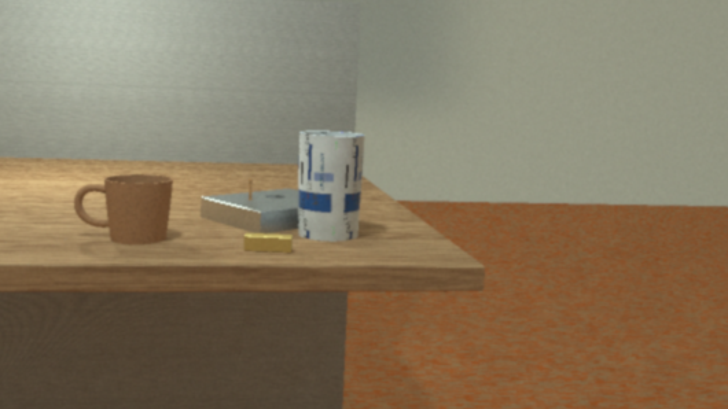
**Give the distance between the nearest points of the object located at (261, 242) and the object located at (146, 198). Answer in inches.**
3.9

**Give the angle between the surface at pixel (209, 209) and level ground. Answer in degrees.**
90

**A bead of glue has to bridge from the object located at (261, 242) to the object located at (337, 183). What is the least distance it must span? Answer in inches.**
2.5

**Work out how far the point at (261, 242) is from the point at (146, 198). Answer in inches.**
5.6

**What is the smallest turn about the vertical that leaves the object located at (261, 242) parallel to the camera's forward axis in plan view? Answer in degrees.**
88

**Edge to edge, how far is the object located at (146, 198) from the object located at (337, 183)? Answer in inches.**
6.2

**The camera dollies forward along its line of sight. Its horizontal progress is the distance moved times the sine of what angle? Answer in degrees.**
80

